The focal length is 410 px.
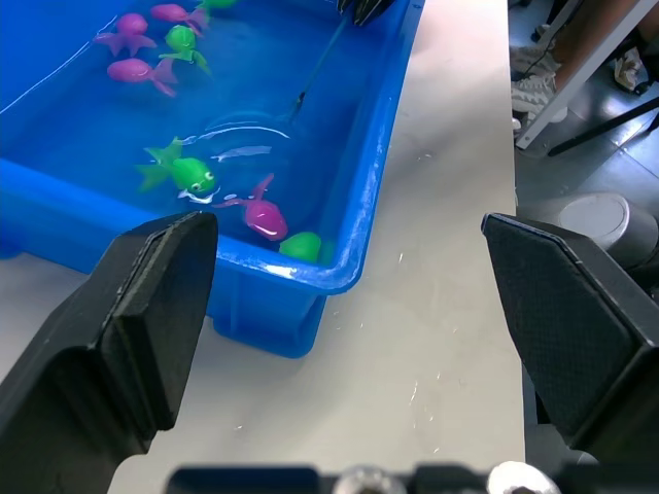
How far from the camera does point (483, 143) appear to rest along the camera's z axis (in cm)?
32.4

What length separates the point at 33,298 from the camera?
0.182 metres

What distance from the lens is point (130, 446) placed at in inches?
2.56

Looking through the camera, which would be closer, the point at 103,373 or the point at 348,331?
the point at 103,373

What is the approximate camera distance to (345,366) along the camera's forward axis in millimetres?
200

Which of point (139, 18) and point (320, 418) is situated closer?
point (320, 418)

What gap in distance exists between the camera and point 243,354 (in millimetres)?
189

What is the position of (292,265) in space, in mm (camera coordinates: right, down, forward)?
(-12, 6, 134)

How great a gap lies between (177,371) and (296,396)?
0.412 ft

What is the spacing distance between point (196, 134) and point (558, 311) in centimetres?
21.2

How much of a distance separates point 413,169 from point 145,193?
0.575 ft

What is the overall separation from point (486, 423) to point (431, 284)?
0.078 meters

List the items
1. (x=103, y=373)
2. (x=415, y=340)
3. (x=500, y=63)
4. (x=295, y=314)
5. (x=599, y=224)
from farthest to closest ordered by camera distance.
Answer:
(x=500, y=63)
(x=599, y=224)
(x=415, y=340)
(x=295, y=314)
(x=103, y=373)

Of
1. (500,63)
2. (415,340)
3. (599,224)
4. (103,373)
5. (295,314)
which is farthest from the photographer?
(500,63)

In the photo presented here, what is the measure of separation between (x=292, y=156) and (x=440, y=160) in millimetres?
120

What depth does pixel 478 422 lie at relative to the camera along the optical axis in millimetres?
200

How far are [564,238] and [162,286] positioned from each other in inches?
2.78

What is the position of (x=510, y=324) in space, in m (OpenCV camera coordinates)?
(0.039, 0.017, 0.088)

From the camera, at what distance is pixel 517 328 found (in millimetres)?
84

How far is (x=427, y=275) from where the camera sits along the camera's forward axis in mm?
239

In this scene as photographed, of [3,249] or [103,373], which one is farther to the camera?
[3,249]

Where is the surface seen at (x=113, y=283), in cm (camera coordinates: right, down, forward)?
(-3.3, 0.5, 6.1)

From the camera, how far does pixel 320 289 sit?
0.433 feet
